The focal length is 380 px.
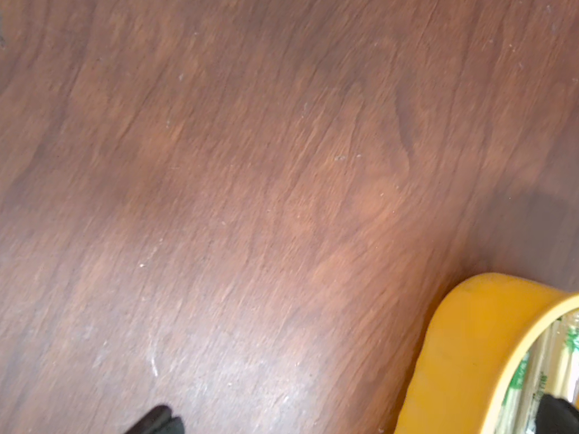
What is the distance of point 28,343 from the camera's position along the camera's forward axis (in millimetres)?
156

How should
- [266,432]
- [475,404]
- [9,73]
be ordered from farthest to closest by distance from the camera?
[266,432], [475,404], [9,73]

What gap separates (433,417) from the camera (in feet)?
0.59

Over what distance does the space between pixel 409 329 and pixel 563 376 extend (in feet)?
0.44

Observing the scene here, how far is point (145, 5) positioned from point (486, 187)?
7.01 inches

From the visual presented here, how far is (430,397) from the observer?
0.18 meters

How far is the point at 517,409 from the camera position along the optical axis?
22.4cm

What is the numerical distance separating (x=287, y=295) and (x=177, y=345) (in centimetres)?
4.7

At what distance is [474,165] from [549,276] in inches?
4.07

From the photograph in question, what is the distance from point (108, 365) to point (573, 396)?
29.2 cm

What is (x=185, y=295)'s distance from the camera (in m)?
0.17

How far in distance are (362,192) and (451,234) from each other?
6.1 cm

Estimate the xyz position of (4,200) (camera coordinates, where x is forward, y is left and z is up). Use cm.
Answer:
(14.4, 9.0, 0.6)

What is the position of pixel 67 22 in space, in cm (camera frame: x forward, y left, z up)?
(13.6, 7.0, 6.0)

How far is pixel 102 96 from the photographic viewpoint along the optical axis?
5.63 inches

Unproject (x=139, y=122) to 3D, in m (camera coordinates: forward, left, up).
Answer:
(0.147, 0.052, 0.032)

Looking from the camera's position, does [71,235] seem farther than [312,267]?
No

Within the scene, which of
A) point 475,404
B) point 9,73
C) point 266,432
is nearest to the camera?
point 9,73

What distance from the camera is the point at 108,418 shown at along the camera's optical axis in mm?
169

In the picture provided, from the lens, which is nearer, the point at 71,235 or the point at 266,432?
the point at 71,235

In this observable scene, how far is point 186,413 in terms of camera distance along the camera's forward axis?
0.18 m

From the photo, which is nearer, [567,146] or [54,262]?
[54,262]

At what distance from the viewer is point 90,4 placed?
0.446 ft
